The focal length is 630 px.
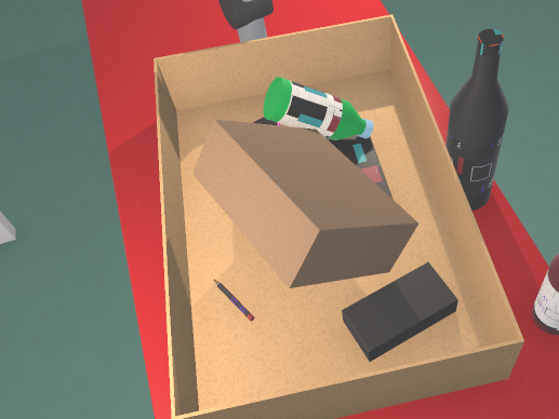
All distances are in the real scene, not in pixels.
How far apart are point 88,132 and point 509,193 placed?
55.43 inches

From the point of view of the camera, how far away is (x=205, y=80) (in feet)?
3.603

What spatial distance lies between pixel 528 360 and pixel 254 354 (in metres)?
0.361

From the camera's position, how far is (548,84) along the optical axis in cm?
206.2

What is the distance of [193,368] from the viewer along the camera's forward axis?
83.6 cm

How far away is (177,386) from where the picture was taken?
2.423 feet

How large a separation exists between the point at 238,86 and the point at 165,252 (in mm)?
404

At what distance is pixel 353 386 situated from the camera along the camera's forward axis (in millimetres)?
706

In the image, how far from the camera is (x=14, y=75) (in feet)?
8.036

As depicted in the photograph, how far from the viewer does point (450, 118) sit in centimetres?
82.3

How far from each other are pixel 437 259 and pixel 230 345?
1.034ft

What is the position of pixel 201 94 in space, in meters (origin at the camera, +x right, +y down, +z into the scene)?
(-0.135, -0.201, 1.122)

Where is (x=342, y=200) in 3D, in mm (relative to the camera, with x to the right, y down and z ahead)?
(78, -11, 776)

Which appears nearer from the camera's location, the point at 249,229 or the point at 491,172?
the point at 249,229

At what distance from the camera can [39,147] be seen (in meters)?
2.212

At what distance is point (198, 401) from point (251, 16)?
603mm

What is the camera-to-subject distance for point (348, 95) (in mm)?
1109

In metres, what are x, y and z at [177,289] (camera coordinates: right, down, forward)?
(-0.133, 0.106, 0.846)

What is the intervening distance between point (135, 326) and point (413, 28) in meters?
1.443
